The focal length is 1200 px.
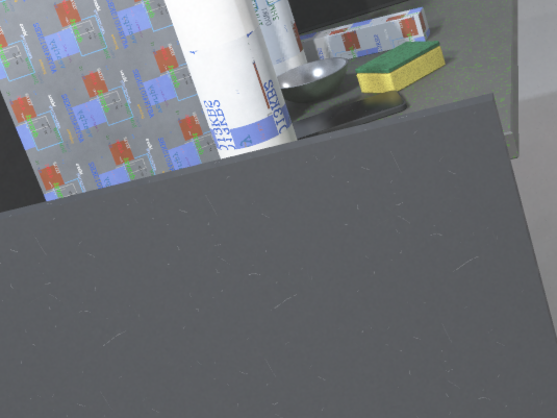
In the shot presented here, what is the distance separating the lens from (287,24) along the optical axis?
5.324 ft

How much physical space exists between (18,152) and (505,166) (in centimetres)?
134.8

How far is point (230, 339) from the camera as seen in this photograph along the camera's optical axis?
3.611 feet

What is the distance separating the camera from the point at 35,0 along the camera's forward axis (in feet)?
4.327

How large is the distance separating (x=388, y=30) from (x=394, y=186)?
68.6 cm

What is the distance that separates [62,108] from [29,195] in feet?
2.767

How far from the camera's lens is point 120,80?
1360 mm

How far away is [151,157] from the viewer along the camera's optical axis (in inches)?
54.79

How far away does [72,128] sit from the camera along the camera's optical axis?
4.482ft

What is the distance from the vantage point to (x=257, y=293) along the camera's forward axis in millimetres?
1077

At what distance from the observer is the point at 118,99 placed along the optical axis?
1.366 meters

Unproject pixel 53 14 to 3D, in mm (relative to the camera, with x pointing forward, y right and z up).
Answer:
(1326, -244, 212)

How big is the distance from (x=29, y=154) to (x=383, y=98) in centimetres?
41.5

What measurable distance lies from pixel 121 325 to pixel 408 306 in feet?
0.876

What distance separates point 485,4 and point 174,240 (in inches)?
33.18

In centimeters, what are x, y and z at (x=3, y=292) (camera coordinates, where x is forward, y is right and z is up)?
(112.4, -25.3, -7.7)

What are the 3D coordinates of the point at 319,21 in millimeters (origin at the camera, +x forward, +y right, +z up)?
(1934, 65, 301)

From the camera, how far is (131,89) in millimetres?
1365
